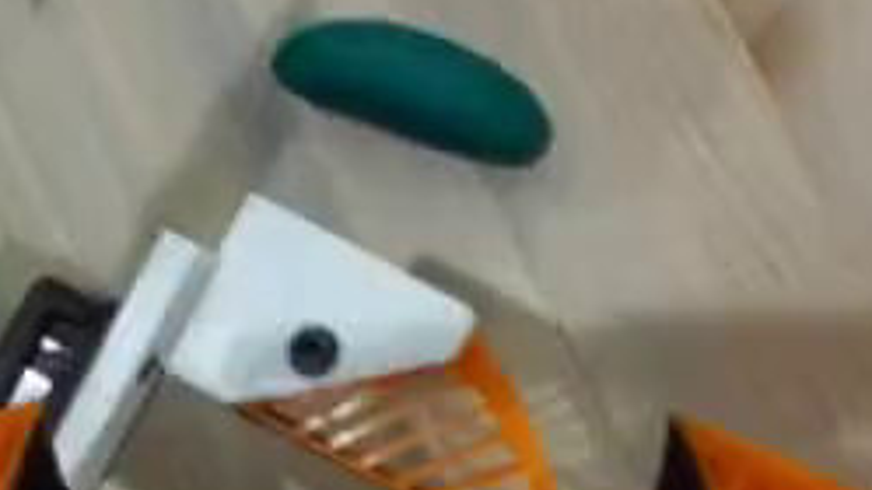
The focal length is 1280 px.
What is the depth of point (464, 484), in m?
0.267
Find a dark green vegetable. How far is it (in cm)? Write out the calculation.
Location: (369, 68)
Edge pixels: (289, 38), (552, 135)
Apparent span = sqrt((552 - 289)^2 + (135 - 38)^2) = 280 px
Real span ≈ 8.8 cm
Distance = focal length * real span / apparent span = 1280 * 8.8 / 280 = 40.2 cm
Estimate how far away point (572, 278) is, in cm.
41.4
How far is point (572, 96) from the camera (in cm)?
41.0
